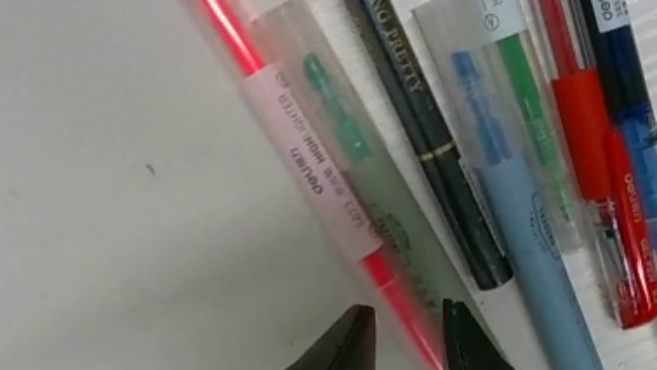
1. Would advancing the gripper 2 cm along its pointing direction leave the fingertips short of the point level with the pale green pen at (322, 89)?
yes
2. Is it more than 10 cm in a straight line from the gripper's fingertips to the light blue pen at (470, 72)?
no
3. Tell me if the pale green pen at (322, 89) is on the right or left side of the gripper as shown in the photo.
left
